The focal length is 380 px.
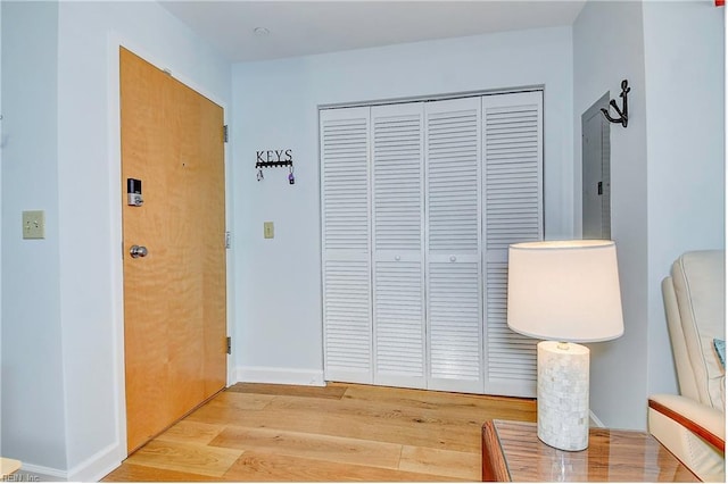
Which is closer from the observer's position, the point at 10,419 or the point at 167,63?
the point at 10,419

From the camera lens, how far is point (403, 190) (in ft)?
8.11

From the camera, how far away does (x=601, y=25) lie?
5.95 ft

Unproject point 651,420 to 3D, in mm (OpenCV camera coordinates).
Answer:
(914, 570, 1209)

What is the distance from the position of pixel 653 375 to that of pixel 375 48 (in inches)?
89.4

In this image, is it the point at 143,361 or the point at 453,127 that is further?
the point at 453,127

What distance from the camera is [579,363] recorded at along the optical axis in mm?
1031

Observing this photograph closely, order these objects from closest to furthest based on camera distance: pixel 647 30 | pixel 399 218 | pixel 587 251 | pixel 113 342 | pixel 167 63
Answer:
pixel 587 251, pixel 647 30, pixel 113 342, pixel 167 63, pixel 399 218

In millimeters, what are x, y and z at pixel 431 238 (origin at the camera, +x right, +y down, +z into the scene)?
(435, -26, 2439)

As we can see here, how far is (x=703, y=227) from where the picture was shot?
1390 millimetres

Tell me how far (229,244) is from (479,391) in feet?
6.30

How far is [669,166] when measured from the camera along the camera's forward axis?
4.61ft

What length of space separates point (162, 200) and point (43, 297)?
2.27 feet

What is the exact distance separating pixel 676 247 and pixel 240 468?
198 cm

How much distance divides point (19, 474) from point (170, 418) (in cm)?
62

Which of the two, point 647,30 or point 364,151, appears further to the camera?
point 364,151

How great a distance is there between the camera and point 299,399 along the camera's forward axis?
94.2 inches

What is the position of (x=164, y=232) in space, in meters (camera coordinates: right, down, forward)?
(-1.05, -0.05, 2.01)

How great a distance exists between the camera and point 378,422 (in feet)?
6.86

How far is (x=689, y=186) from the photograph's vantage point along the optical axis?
1.40m

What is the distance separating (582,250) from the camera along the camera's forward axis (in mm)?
990

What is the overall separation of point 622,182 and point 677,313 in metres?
0.61

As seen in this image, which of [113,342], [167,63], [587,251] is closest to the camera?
[587,251]
